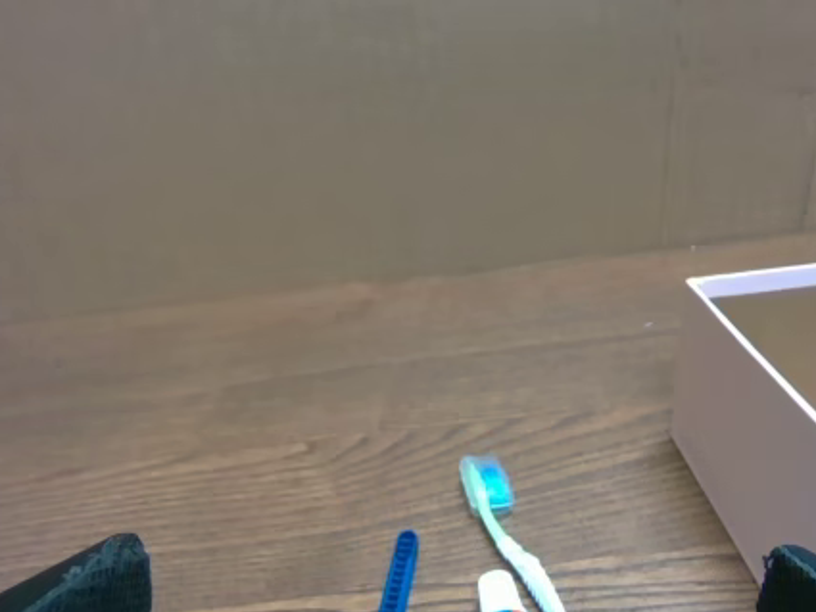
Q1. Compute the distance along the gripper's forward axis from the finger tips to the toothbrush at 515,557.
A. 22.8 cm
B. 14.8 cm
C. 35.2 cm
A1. B

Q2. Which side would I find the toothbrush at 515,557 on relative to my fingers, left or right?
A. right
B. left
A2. A

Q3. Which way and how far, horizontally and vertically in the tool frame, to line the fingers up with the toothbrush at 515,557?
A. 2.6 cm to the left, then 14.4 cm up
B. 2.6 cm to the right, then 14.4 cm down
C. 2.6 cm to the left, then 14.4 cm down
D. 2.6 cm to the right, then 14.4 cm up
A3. B

